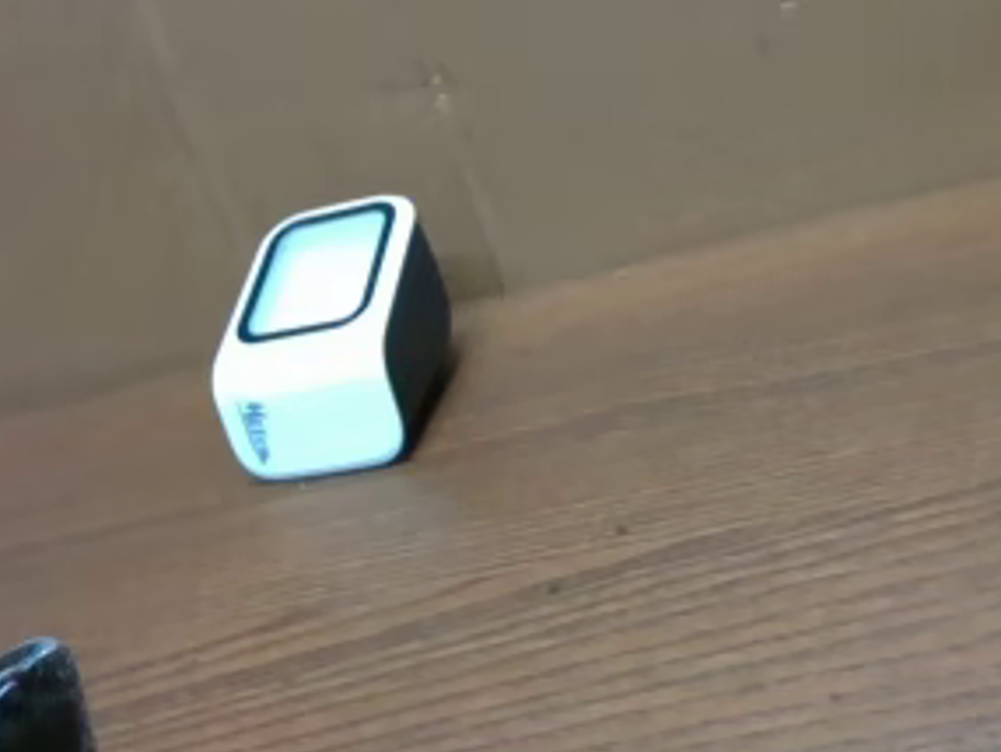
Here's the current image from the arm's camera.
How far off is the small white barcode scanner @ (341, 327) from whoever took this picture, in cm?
Roughly 51.6 centimetres

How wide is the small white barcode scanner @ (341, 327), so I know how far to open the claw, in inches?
Roughly 4.5 inches

